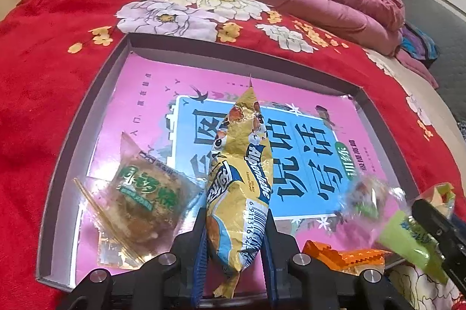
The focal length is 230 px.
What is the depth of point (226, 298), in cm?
9.3
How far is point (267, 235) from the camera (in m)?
0.093
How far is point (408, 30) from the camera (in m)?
1.053
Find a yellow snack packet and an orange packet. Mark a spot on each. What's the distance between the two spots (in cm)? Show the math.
Yellow snack packet: at (240, 184), depth ≈ 10.3 cm
Orange packet: at (345, 257), depth ≈ 8.7 cm
Gap across the image ≈ 5.6 cm
Depth gap = 10.3 - 8.7 = 1.6 cm
Distance = √(gap across the image² + depth gap²) = √(5.6² + 1.6²) = 5.8 cm
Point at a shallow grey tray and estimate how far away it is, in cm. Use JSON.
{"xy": [92, 109], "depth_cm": 14.4}
